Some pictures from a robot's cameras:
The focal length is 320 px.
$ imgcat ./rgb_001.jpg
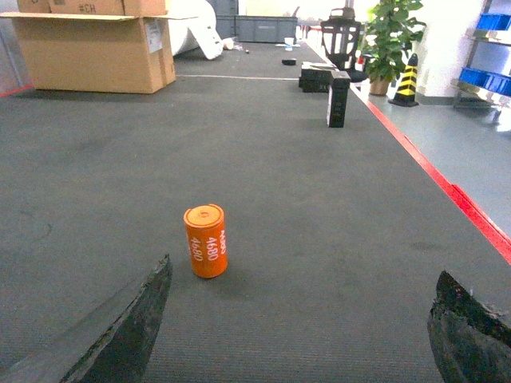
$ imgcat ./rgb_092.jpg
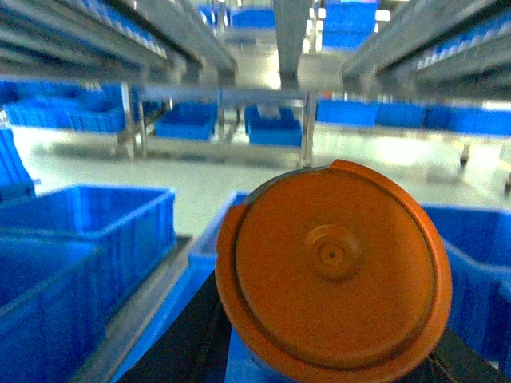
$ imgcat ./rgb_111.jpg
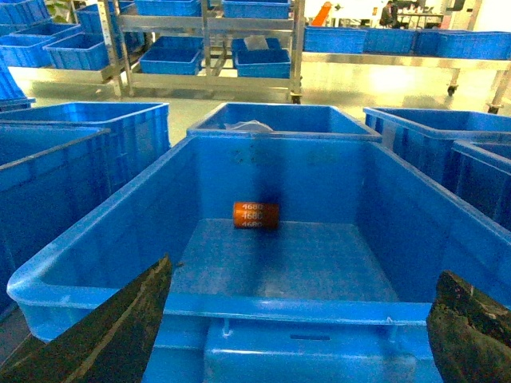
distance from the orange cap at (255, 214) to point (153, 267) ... 446 millimetres
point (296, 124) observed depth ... 984 millimetres
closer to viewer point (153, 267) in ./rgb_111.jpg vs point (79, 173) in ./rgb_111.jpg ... point (153, 267) in ./rgb_111.jpg
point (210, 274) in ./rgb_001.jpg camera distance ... 384 millimetres
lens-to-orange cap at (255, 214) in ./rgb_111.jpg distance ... 539 millimetres
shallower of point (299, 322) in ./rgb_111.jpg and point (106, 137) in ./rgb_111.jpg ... point (299, 322) in ./rgb_111.jpg
